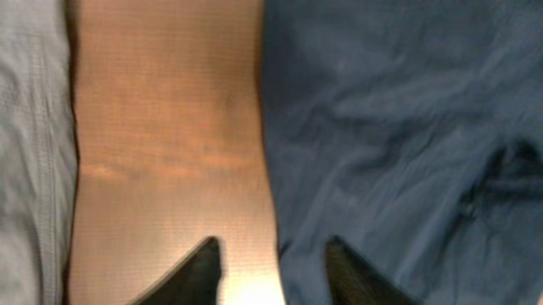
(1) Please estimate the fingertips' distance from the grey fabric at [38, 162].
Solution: approx 9.1 in
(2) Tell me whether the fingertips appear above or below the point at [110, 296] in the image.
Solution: above
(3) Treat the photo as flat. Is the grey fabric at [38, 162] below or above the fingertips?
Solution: above
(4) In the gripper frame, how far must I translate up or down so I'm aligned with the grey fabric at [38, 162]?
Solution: 1.3 in down
